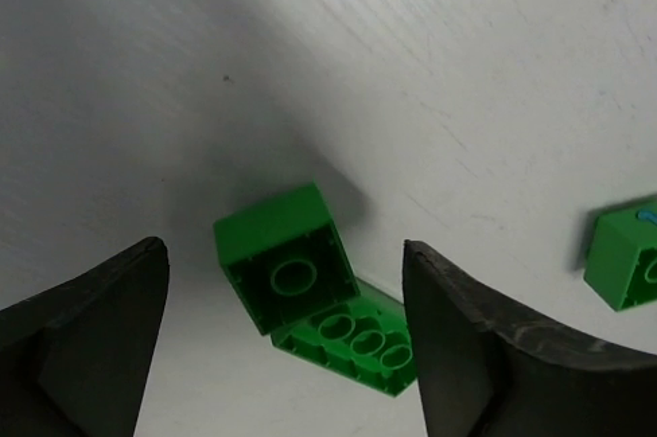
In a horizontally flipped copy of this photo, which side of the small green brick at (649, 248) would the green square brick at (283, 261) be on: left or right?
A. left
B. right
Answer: B
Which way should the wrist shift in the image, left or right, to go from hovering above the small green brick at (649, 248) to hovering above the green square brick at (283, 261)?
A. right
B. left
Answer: B
